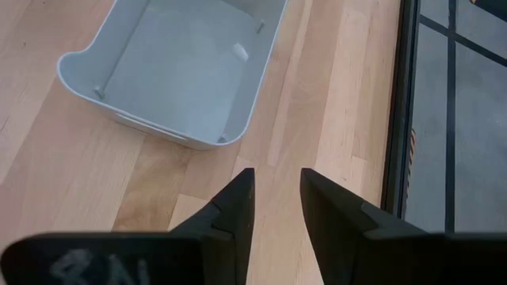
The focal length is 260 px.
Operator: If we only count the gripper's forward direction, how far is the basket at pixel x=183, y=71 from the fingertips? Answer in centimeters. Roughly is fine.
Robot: Still 19 cm.
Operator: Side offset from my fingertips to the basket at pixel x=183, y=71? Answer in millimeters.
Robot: It's 85 mm to the left.
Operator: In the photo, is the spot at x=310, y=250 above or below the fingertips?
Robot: The spot at x=310, y=250 appears below the fingertips in the photo.
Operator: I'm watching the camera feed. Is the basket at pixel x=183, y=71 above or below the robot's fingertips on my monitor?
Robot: In the picture, the basket at pixel x=183, y=71 is above the robot's fingertips.
